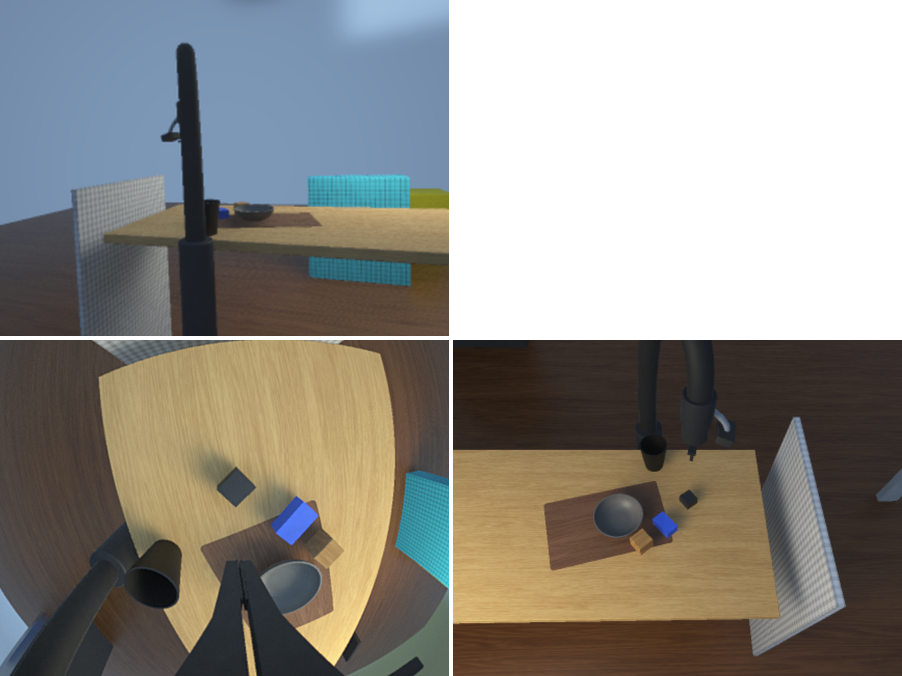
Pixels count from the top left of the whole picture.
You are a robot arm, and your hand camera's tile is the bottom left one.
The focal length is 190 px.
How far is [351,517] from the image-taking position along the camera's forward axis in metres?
0.316

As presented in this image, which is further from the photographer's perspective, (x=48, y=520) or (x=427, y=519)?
(x=48, y=520)

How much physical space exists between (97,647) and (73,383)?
2445 millimetres

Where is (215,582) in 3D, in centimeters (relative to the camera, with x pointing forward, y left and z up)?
(35.2, 1.8, -14.2)

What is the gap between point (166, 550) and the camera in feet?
0.928

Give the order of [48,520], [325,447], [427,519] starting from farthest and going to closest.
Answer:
[48,520] > [427,519] > [325,447]

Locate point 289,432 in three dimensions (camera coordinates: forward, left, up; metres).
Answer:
(0.264, -0.099, 0.113)

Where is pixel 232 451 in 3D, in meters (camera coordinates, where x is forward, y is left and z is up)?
(0.273, -0.011, 0.082)

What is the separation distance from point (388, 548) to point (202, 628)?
1735 millimetres

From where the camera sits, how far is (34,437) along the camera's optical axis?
88.3 cm

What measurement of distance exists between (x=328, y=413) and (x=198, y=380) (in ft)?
0.689

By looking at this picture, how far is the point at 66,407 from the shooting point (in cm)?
84.4

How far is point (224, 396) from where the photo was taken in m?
0.245

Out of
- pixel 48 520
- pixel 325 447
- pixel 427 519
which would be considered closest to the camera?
pixel 325 447

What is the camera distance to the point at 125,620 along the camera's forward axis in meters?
1.461

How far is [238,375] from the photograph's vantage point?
23.4cm

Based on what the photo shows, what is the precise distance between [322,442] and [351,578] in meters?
0.329

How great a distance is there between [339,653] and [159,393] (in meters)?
0.977

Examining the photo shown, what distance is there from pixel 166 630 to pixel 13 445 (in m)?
2.156

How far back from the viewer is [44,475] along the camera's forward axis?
0.988 meters

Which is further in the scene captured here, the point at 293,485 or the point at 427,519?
the point at 427,519

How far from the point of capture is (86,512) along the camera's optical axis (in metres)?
1.089
